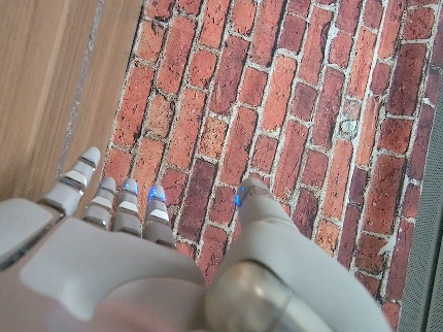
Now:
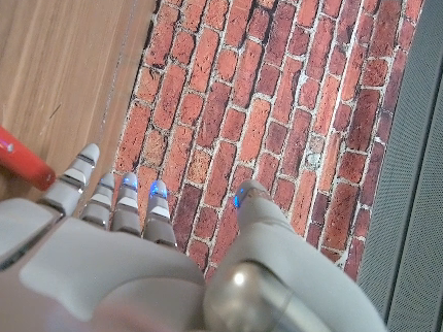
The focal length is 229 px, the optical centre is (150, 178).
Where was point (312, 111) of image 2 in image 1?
[345, 70]
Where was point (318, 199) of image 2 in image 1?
[356, 175]
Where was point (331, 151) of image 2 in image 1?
[368, 117]
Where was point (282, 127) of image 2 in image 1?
[311, 89]
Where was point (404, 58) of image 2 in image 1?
out of view
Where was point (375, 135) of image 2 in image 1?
[423, 96]
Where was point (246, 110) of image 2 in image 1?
[268, 69]
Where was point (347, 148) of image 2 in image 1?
[388, 114]
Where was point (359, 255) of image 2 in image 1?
[409, 240]
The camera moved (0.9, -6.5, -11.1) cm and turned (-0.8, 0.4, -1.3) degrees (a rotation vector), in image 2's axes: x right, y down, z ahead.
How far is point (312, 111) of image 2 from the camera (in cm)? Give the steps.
Same point in image 1: (345, 70)
Lens distortion: small, but non-square pixels can throw off triangulation
Estimated depth ≈ 70.1 cm
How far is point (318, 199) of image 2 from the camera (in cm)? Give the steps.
Same point in image 1: (356, 175)
Lens distortion: small
Corrected for the turn = (356, 175) rotated by (0.8, -0.4, 1.3) degrees = (353, 176)
Disparity in x = 353 − 318 = 35 px
Pixels from centre = 353 − 150 = 203 px
Depth = (focal length × move right − pixels from centre × move ahead) / disparity = (229 × 0.9 − 203 × (-11.1)) / 35 = (206.1 − (-2253.3)) / 35 = 2459.4 / 35 = 70.3 cm
